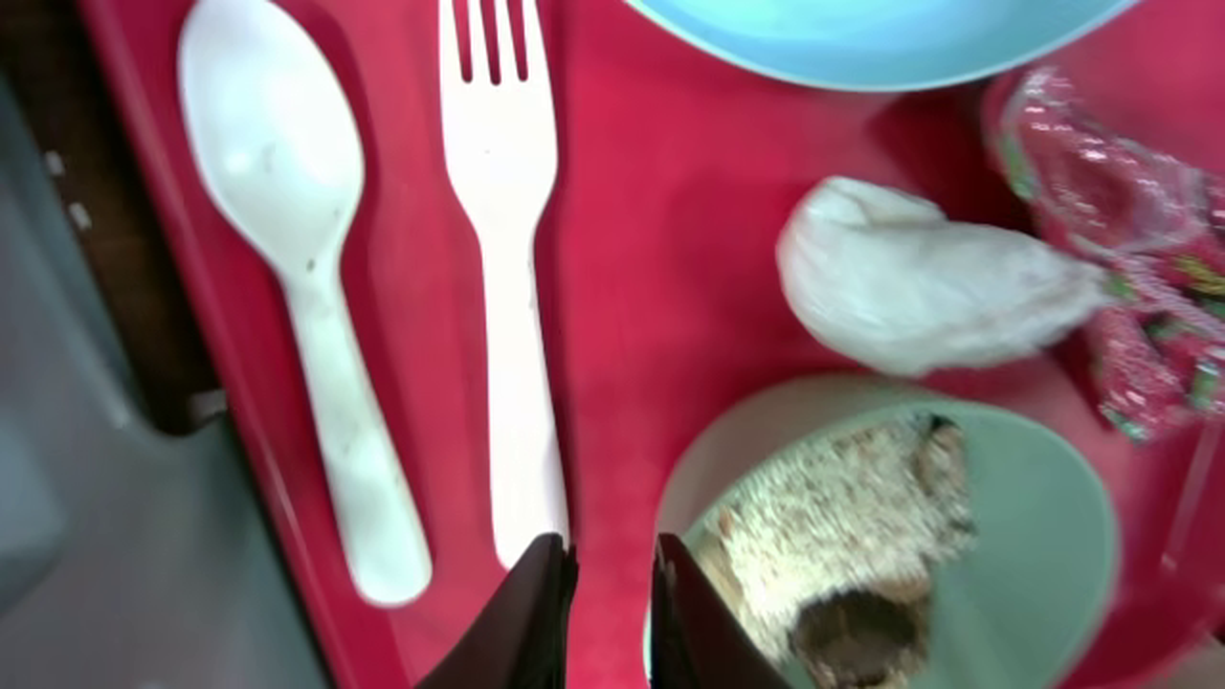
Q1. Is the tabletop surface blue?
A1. No, the tabletop surface is red.

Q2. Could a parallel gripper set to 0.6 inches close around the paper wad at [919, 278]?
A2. No.

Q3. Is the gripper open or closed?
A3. Partly open

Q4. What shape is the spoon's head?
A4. Oval

